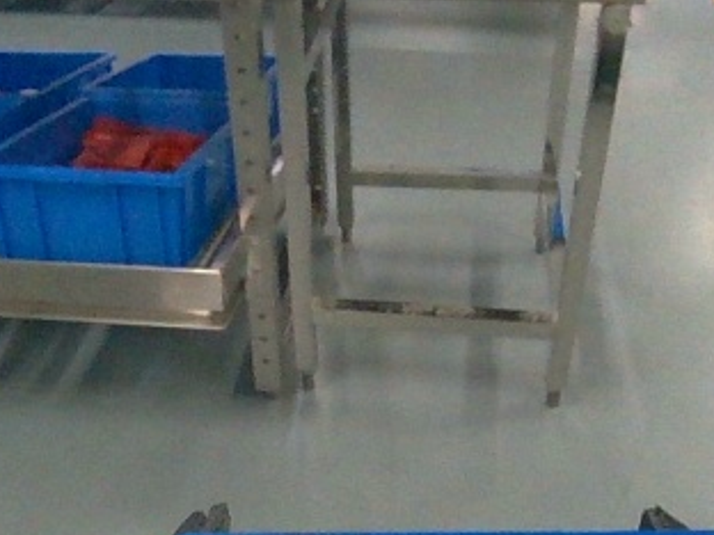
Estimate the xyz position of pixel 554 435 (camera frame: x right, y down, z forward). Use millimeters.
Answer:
(361, 308, 1667)

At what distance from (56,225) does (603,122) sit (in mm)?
863

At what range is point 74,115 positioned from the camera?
5.873 ft

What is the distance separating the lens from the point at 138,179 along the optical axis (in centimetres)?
140.9

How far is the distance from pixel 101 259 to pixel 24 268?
12.7cm

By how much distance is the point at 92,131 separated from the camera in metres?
1.832

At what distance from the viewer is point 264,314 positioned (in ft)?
5.387

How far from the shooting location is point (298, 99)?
1471mm

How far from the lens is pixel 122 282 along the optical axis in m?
1.485

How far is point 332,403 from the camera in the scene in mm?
1748

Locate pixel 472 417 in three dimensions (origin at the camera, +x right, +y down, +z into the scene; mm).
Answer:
(215, 281, 1707)

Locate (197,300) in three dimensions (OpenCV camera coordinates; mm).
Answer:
(-254, 55, 1483)

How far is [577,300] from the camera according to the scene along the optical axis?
159.5 cm

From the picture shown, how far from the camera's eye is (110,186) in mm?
1428

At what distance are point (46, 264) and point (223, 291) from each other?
28.6 centimetres
